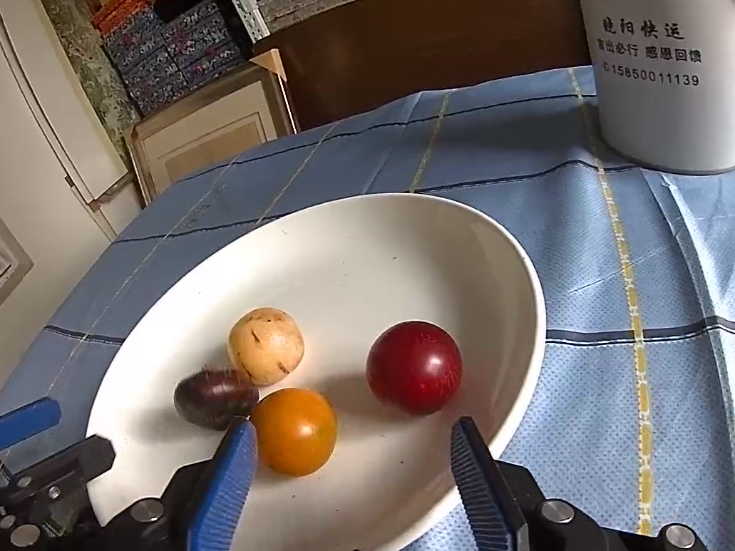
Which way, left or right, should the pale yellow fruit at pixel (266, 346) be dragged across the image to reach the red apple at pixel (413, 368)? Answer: Right.
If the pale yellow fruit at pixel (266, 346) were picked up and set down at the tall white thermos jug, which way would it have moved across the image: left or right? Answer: Right.
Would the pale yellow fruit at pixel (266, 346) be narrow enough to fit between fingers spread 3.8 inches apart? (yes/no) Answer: Yes.
